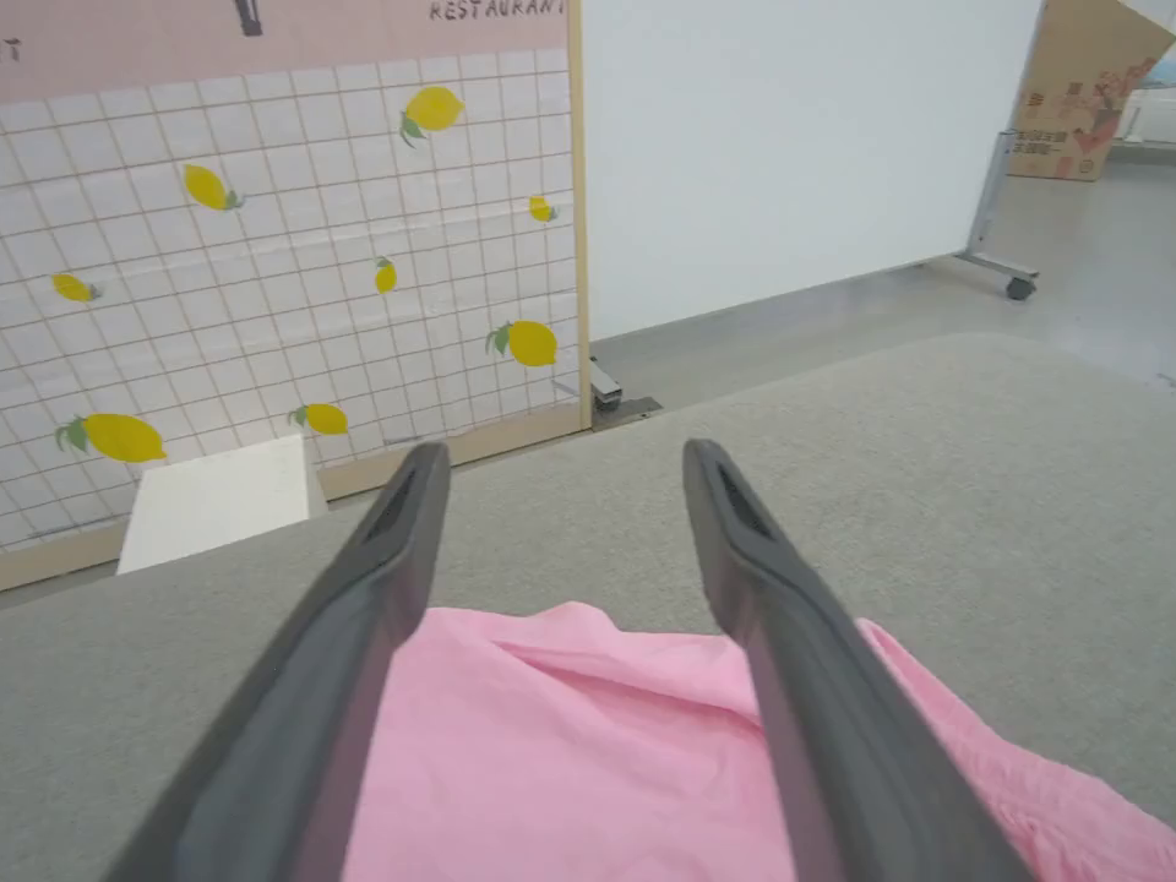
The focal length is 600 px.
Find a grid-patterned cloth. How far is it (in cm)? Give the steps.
Pixel: (241, 326)
Opposite edges: (127, 89), (181, 459)
Apparent span = √((181 − 127)² + (459 − 89)²) = 374 px
Physical span ≈ 46.5 cm
Depth = focal length × physical span ÷ apparent span = 600 × 46.5 ÷ 374 = 74.6 cm
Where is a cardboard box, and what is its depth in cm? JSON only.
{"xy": [1101, 44], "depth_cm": 208.0}
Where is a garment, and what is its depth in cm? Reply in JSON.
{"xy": [569, 767], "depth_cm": 25.3}
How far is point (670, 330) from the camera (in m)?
1.350
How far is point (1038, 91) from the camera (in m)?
2.251
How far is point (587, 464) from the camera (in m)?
0.450
